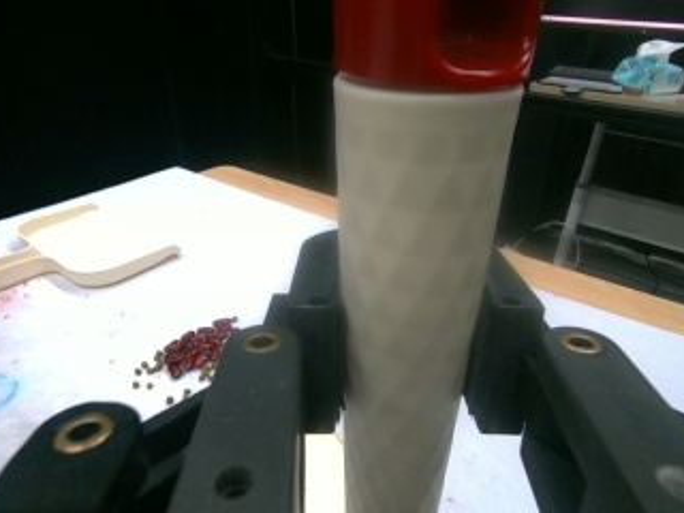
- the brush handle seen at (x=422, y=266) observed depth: 67 millimeters
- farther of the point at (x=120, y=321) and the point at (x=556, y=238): the point at (x=556, y=238)
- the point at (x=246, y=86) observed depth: 1715 millimeters
